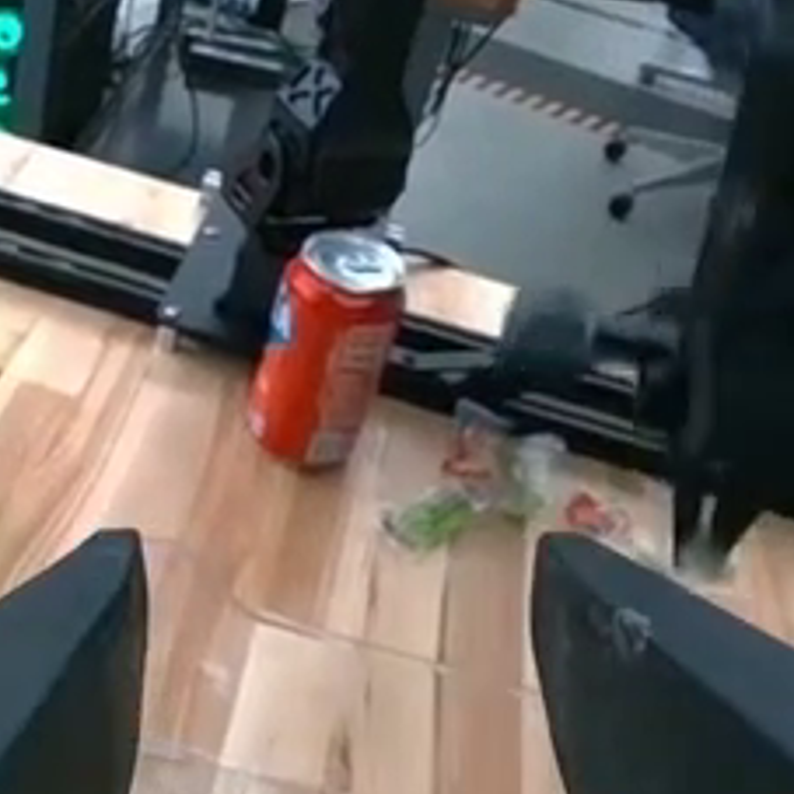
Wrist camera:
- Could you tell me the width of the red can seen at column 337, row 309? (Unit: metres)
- 0.063 m
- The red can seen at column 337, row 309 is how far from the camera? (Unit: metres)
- 0.577 m
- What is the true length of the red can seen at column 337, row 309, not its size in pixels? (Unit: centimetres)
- 13.3 cm
